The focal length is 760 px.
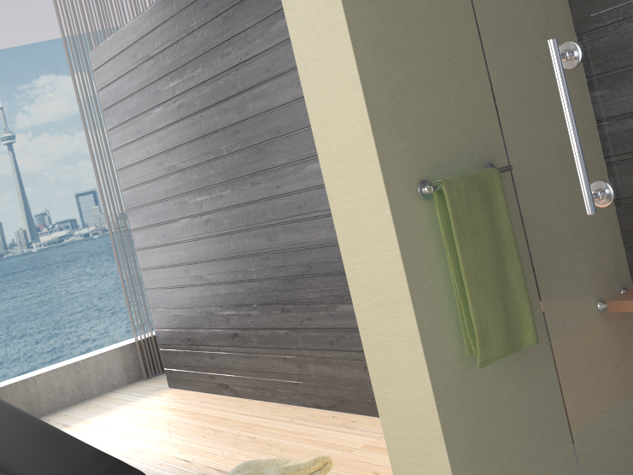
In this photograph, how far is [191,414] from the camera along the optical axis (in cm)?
402

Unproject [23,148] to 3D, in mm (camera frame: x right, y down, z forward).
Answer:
(-12588, -3837, 32432)

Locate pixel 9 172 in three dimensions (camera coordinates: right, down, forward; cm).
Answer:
(-1314, -280, 3239)

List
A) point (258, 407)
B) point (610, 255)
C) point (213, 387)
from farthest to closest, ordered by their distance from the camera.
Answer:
point (213, 387) → point (258, 407) → point (610, 255)

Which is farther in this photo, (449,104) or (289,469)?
(289,469)

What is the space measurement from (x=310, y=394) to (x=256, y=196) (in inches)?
38.1

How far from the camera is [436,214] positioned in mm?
1730

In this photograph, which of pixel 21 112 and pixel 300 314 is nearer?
pixel 300 314

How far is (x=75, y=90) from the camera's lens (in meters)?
5.05

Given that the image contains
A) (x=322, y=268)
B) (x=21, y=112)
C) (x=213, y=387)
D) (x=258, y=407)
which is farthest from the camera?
(x=21, y=112)

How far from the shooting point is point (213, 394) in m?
4.35

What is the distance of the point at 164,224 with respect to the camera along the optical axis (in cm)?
436

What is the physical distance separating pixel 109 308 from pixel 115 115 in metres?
29.9

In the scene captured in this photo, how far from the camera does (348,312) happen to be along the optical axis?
325cm

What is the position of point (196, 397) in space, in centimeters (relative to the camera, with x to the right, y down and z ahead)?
(-69, 91, 436)

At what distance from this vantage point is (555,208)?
1.36 metres

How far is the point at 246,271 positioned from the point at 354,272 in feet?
6.77

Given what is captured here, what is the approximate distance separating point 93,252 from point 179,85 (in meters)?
30.5

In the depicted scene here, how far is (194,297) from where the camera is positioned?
4.27m

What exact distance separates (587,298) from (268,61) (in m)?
2.23

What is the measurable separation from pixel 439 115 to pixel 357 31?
0.96 ft

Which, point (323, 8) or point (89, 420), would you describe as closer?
point (323, 8)

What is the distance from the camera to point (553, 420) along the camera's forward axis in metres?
1.92
